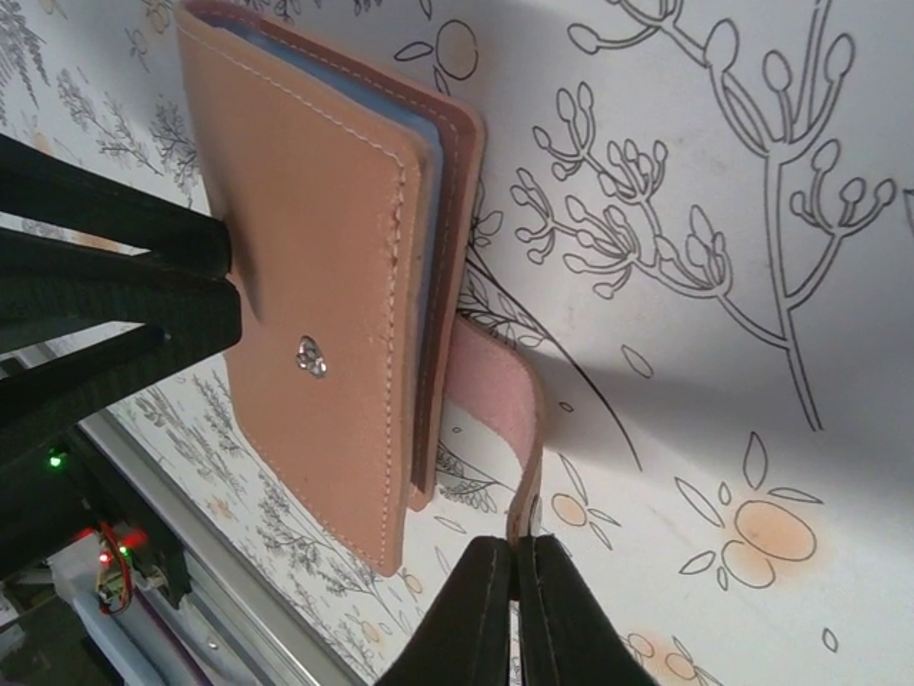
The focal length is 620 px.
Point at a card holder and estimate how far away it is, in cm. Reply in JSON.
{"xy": [337, 186], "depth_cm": 9.6}
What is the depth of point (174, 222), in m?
0.13
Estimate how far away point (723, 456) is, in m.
0.10
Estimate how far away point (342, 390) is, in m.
0.12
